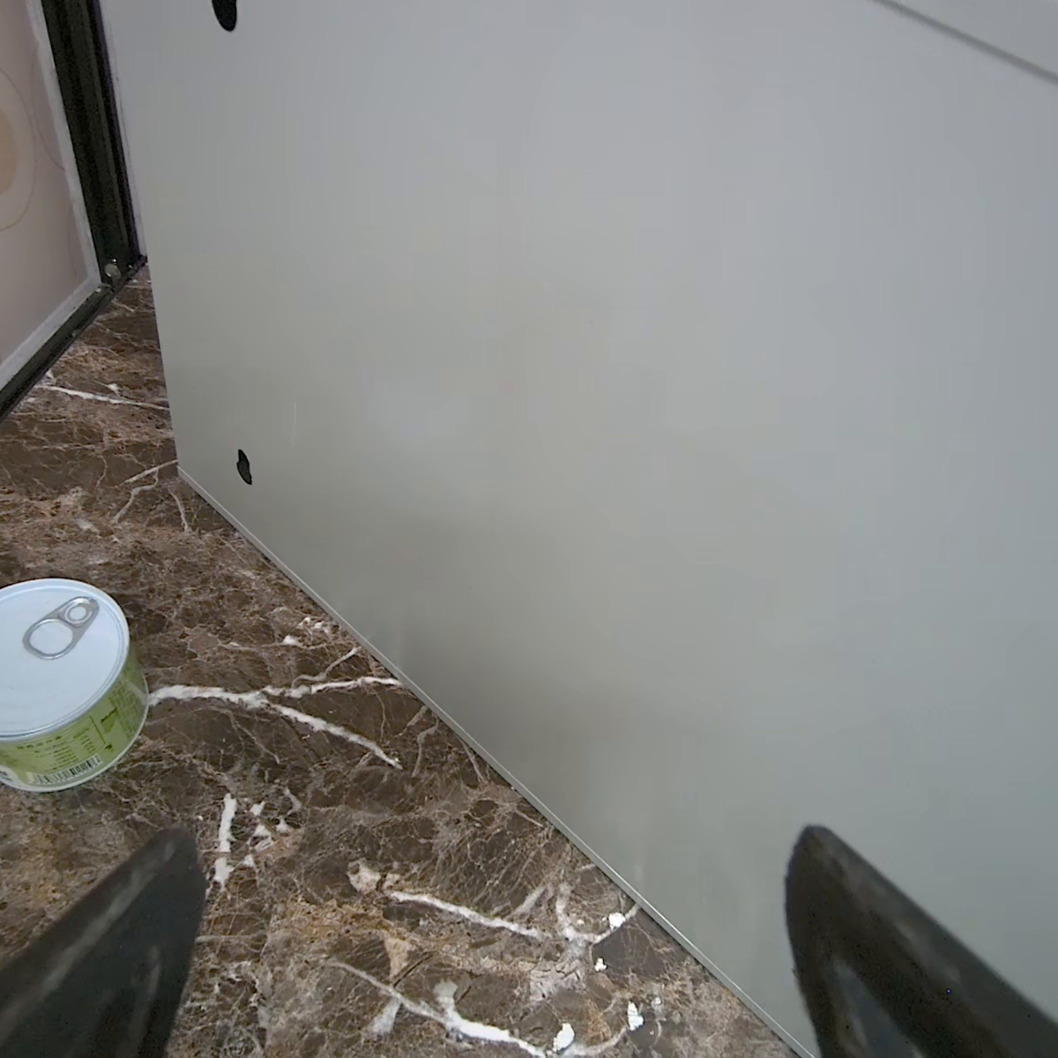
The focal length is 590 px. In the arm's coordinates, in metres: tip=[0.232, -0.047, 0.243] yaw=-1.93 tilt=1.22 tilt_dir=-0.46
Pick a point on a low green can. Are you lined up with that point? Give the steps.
Low green can: at (41, 685)
Spot straight below the gripper: (342, 1027)
Offset right in the image: about -0.154 m
Offset up in the image: about 0.106 m
Image right, in the arm's axes = (cos(yaw), sin(yaw)) = (cos(-1.93), sin(-1.93)) = (-0.352, -0.936)
Image up, in the arm's axes = (-sin(yaw), cos(yaw)) = (0.936, -0.352)
Move = offset right * image right + offset up * image up = -0.154 * (-0.352, -0.936) + 0.106 * (0.936, -0.352) = (0.153, 0.107) m
New position = tip + move = (0.232, -0.047) + (0.153, 0.107) = (0.385, 0.060) m
Length of the move = sqrt(0.153^2 + 0.107^2) = 0.187 m
Lined up (within 0.02 m)? 0.187 >= 0.02, so no
